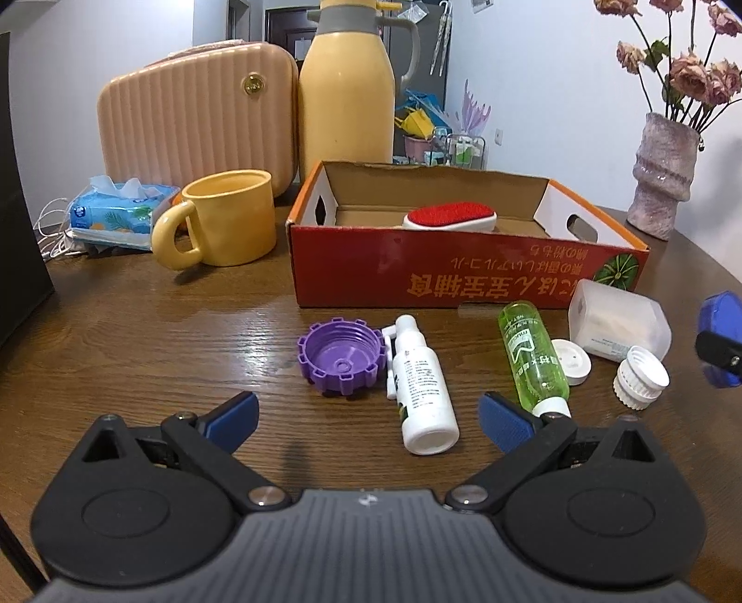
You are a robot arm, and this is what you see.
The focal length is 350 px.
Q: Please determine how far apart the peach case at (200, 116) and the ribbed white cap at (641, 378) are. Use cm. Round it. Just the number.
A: 54
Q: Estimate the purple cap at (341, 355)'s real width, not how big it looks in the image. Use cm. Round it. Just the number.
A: 5
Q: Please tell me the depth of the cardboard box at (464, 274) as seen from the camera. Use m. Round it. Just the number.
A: 0.26
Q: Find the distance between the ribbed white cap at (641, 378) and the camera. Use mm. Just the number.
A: 178
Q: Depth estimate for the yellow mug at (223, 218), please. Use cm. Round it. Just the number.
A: 30
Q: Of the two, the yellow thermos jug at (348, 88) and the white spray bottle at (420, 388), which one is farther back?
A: yellow thermos jug
